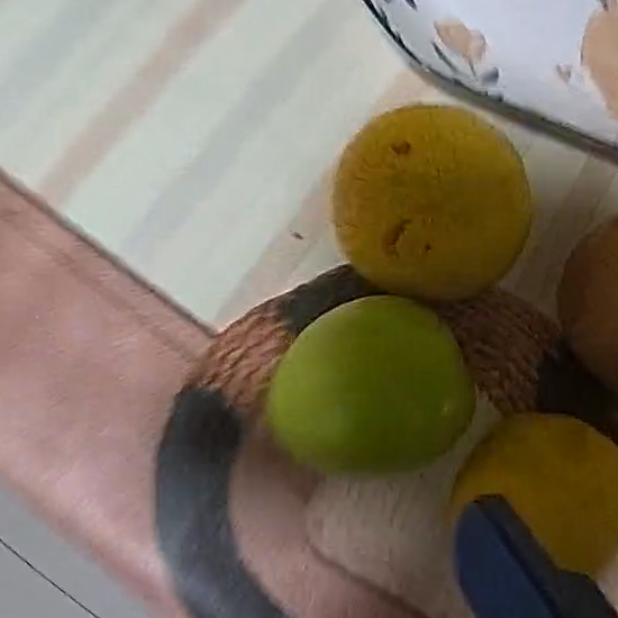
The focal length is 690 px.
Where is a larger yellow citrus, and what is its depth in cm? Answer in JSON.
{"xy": [432, 202], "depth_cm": 17.9}
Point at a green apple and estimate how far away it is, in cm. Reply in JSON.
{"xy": [373, 385], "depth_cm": 18.1}
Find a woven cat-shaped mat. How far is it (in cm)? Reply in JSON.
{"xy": [390, 537], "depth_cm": 21.9}
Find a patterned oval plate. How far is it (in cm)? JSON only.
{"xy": [615, 20], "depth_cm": 23.5}
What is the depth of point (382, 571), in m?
0.22
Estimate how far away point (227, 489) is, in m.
0.23
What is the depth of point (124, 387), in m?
0.23
